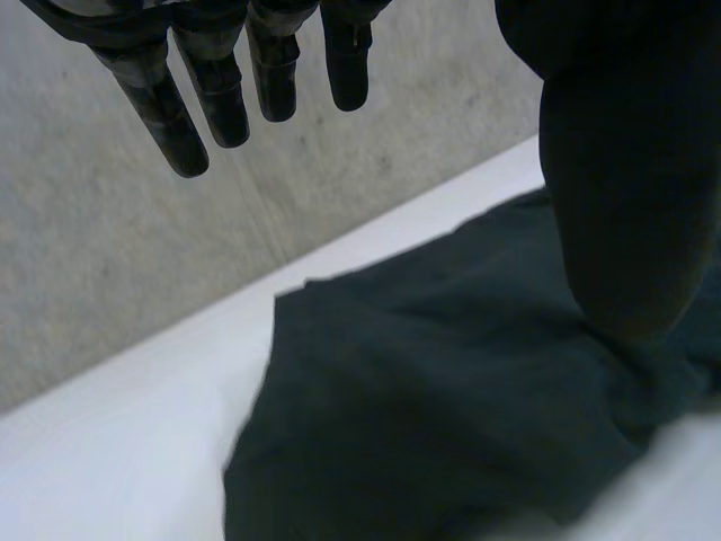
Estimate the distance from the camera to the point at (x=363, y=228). 26.9in.
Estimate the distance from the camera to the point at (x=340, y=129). 25.8in.
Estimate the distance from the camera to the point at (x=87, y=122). 20.1in.
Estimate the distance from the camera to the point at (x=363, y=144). 26.6in.
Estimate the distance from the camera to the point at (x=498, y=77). 30.4in.
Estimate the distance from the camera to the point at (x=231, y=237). 23.9in.
